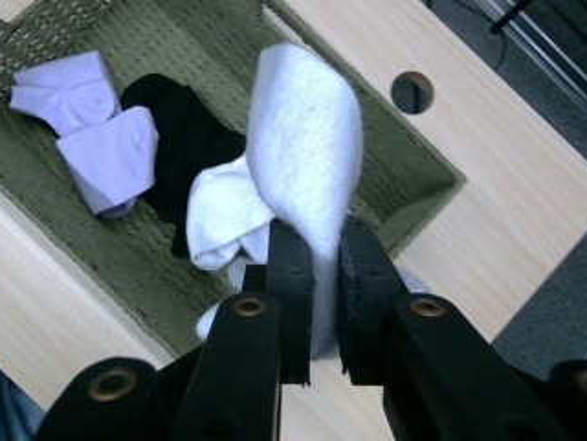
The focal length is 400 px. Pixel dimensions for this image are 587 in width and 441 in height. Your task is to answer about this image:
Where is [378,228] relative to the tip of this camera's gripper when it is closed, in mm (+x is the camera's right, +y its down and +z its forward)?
(82, 2, 303)

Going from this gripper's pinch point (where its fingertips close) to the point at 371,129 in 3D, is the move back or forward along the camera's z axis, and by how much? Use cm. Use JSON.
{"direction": "forward", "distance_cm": 26.9}

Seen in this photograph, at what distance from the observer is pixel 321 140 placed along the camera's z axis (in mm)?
94

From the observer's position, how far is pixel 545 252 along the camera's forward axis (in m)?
0.450

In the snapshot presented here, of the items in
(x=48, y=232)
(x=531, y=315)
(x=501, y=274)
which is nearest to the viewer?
(x=48, y=232)

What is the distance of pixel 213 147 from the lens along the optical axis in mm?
403

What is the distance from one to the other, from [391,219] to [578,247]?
0.998m

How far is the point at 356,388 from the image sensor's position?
42.5cm

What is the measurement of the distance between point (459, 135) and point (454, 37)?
0.364 ft

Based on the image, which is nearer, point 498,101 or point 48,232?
point 48,232

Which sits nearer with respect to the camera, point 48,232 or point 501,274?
point 48,232

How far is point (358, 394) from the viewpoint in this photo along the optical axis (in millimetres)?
425

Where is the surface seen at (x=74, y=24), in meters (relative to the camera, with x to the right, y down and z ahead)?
(-0.225, -0.200, 0.399)

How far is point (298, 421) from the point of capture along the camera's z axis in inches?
16.50

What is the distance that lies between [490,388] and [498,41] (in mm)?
1318

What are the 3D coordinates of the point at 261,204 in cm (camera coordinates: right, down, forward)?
(-3.1, -1.5, 38.3)

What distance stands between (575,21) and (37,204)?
1.406 meters

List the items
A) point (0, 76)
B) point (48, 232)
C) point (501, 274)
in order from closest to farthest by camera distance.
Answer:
point (48, 232) → point (0, 76) → point (501, 274)

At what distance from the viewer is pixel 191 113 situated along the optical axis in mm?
397

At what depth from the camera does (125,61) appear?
41.9 centimetres

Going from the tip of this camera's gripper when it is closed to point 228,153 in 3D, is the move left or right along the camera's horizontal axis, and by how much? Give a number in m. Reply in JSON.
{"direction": "left", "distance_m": 0.072}

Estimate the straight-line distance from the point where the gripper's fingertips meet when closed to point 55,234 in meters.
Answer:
0.260

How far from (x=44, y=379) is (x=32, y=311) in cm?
7.2

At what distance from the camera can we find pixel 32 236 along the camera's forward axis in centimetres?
40.8

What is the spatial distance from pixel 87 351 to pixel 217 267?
173 millimetres

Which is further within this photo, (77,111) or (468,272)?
(468,272)

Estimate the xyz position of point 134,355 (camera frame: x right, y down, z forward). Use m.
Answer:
(-0.165, 0.141, 0.409)
